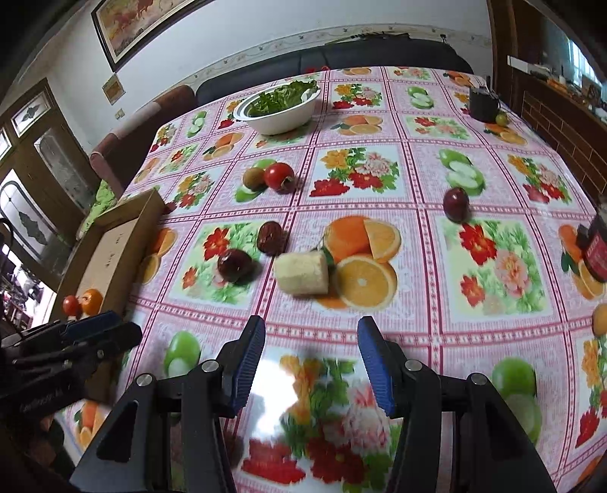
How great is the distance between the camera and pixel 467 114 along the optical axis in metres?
0.287

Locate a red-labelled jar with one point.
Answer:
(596, 254)

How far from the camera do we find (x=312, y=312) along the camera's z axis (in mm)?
160

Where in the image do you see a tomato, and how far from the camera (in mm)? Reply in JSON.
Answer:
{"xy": [279, 176], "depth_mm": 230}

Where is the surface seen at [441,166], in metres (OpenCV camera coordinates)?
(0.147, -0.105, 0.215)

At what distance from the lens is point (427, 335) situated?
0.426 ft

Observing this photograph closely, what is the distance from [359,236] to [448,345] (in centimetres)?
11.0

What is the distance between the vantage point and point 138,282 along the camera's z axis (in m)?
0.225

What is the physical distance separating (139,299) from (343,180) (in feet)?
0.854

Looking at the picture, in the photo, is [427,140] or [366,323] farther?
[427,140]

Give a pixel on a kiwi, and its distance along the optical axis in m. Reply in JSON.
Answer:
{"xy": [253, 177], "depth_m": 0.250}

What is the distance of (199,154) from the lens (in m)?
0.384

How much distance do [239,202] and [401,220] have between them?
0.178m

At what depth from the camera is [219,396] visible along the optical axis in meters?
0.063

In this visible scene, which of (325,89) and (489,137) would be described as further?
(325,89)

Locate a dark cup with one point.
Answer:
(483,102)

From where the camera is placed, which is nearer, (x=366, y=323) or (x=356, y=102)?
(x=366, y=323)

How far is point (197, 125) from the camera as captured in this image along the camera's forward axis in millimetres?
439

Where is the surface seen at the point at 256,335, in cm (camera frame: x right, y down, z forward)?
(-2.4, 3.4, 10.1)

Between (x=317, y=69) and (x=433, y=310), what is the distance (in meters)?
1.415

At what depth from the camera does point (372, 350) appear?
0.092 meters
